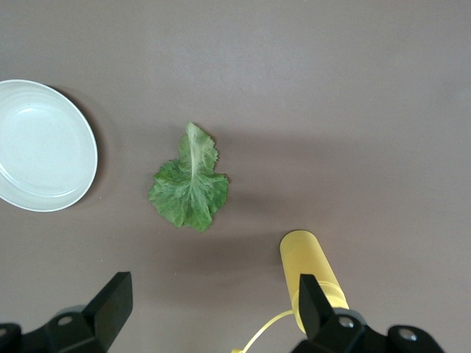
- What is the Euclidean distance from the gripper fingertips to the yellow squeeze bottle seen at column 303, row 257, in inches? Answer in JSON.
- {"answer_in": 10.0}
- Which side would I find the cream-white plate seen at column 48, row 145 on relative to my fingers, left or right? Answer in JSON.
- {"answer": "left"}
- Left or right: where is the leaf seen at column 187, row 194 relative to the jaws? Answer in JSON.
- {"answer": "left"}
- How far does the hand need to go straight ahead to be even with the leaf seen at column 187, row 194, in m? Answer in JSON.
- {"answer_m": 0.283}
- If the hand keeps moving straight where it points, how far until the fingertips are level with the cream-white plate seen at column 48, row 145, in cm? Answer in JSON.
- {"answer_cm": 29.0}
